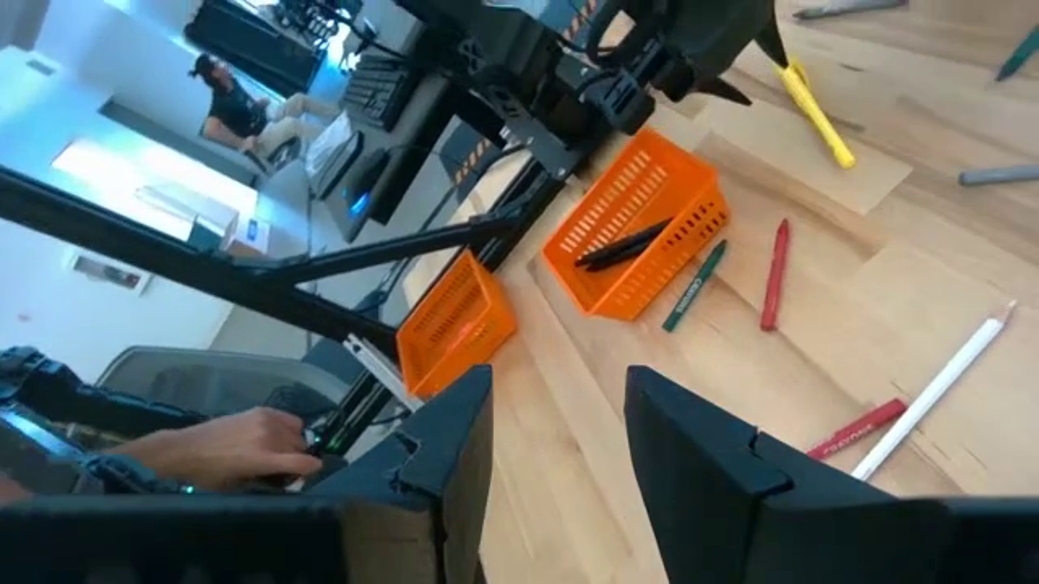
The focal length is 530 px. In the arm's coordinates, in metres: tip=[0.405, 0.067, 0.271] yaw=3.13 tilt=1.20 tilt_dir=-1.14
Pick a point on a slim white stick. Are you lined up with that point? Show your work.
Slim white stick: at (994, 325)
Where the gripper would land, going straight down: (952, 561)
Gap right in the picture ≈ 0.066 m
Gap up in the picture ≈ 0.106 m
Picture right, in the arm's axes = (cos(yaw), sin(yaw)) = (cos(3.13), sin(3.13)) = (-1.000, 0.012)
Picture up, in the arm's axes = (-sin(yaw), cos(yaw)) = (-0.012, -1.000)
Move = gap right × picture right + gap up × picture up = 0.066 × (-1.000, 0.012) + 0.106 × (-0.012, -1.000) = (-0.067, -0.105) m
Target = tip + move = (0.405, 0.067) + (-0.067, -0.105) = (0.338, -0.038) m
Length of the move = √((-0.067)² + (-0.105)²) = 0.125 m
Lined up (within 0.02 m)? 0.125 ≥ 0.02, so no
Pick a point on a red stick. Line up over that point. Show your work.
Red stick: at (885, 414)
Where the gripper would land, going straight down: (952, 561)
Gap right in the picture ≈ 0.001 m
Gap up in the picture ≈ 0.076 m
Picture right, in the arm's axes = (cos(yaw), sin(yaw)) = (cos(3.13), sin(3.13)) = (-1.000, 0.012)
Picture up, in the arm's axes = (-sin(yaw), cos(yaw)) = (-0.012, -1.000)
Move = gap right × picture right + gap up × picture up = 0.001 × (-1.000, 0.012) + 0.076 × (-0.012, -1.000) = (-0.002, -0.076) m
Target = tip + move = (0.405, 0.067) + (-0.002, -0.076) = (0.403, -0.009) m
Length of the move = √((-0.002)² + (-0.076)²) = 0.076 m
Already lined up (within 0.02 m)? 0.076 ≥ 0.02, so no
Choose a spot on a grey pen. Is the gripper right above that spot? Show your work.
Grey pen: at (1015, 172)
Where the gripper would land, going straight down: (952, 561)
Gap right in the picture ≈ 0.112 m
Gap up in the picture ≈ 0.186 m
Picture right, in the arm's axes = (cos(yaw), sin(yaw)) = (cos(3.13), sin(3.13)) = (-1.000, 0.012)
Picture up, in the arm's axes = (-sin(yaw), cos(yaw)) = (-0.012, -1.000)
Move = gap right × picture right + gap up × picture up = 0.112 × (-1.000, 0.012) + 0.186 × (-0.012, -1.000) = (-0.114, -0.185) m
Target = tip + move = (0.405, 0.067) + (-0.114, -0.185) = (0.291, -0.118) m
Length of the move = √((-0.114)² + (-0.185)²) = 0.217 m
Lined up (within 0.02 m)? 0.217 ≥ 0.02, so no
